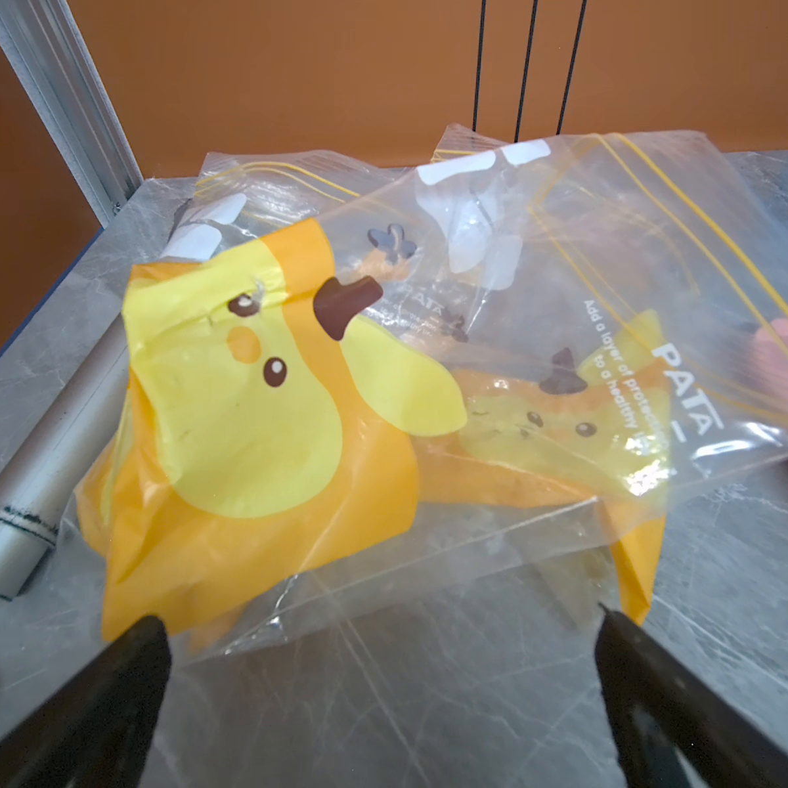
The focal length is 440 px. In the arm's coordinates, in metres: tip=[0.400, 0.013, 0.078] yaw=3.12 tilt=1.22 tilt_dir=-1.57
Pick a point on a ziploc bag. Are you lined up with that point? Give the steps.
Ziploc bag: pixel (355, 356)
Where the gripper would land if lowered straight down: (394, 700)
Error right in the picture ≈ -0.009 m
Error up in the picture ≈ 0.070 m
Picture right, in the arm's axes = (cos(yaw), sin(yaw)) = (cos(3.12), sin(3.12)) = (-1.000, 0.022)
Picture up, in the arm's axes = (-sin(yaw), cos(yaw)) = (-0.022, -1.000)
Move = error right · picture right + error up · picture up = -0.009 · (-1.000, 0.022) + 0.070 · (-0.022, -1.000) = (0.007, -0.070) m
Target = tip + move = (0.400, 0.013) + (0.007, -0.070) = (0.407, -0.057) m
Length of the move = √(0.007² + (-0.070)²) = 0.070 m
Lined up (within 0.02 m)? 0.070 ≥ 0.02, so no
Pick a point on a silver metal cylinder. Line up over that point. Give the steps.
Silver metal cylinder: pixel (10, 537)
Where the gripper would land if lowered straight down: (394, 700)
Error right in the picture ≈ -0.138 m
Error up in the picture ≈ 0.044 m
Picture right, in the arm's axes = (cos(yaw), sin(yaw)) = (cos(3.12), sin(3.12)) = (-1.000, 0.022)
Picture up, in the arm's axes = (-sin(yaw), cos(yaw)) = (-0.022, -1.000)
Move = error right · picture right + error up · picture up = -0.138 · (-1.000, 0.022) + 0.044 · (-0.022, -1.000) = (0.137, -0.047) m
Target = tip + move = (0.400, 0.013) + (0.137, -0.047) = (0.537, -0.034) m
Length of the move = √(0.137² + (-0.047)²) = 0.145 m
Lined up before the move (within 0.02 m)? 0.145 ≥ 0.02, so no
